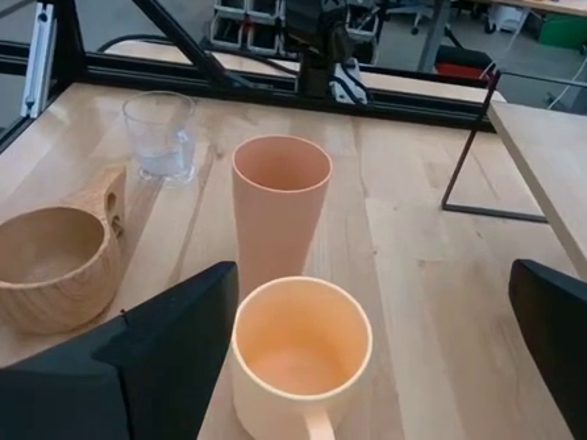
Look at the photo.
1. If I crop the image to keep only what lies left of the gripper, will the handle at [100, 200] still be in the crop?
Yes
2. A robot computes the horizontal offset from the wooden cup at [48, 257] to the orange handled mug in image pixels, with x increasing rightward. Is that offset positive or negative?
Positive
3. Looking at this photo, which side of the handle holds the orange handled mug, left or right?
Right
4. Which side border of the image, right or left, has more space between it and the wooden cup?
Right
